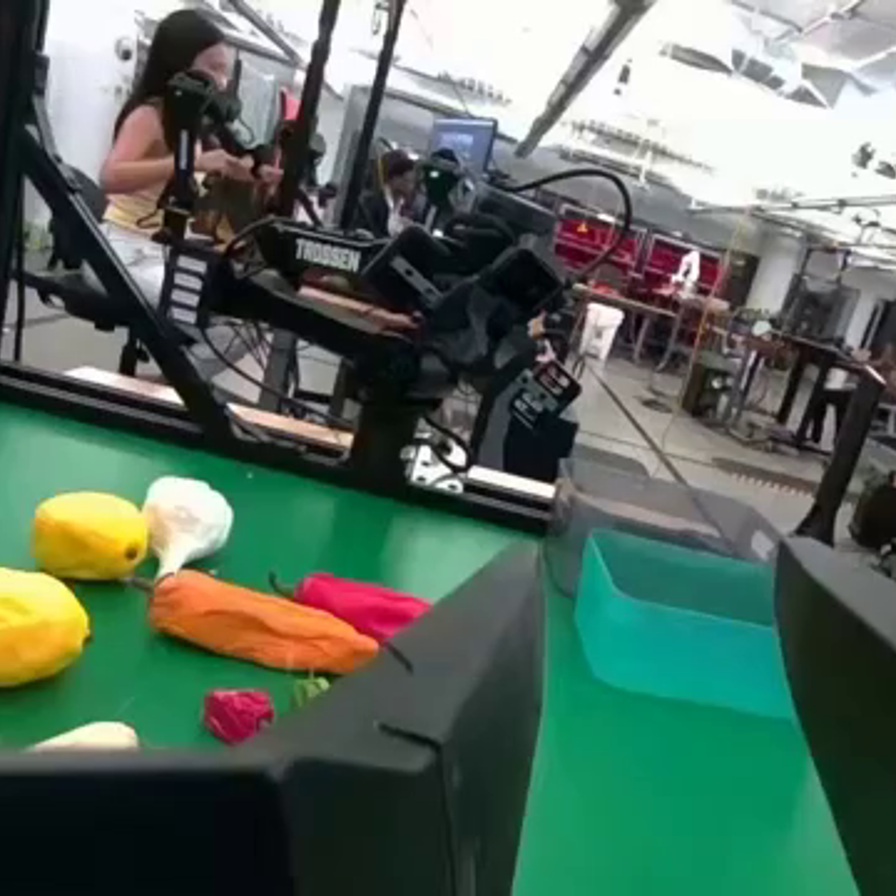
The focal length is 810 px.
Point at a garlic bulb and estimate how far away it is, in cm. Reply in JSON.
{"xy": [187, 511], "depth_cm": 51.0}
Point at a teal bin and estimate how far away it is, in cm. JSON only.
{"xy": [675, 618], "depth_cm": 51.9}
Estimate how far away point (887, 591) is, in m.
0.088
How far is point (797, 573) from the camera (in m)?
0.097
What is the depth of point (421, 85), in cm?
468.7
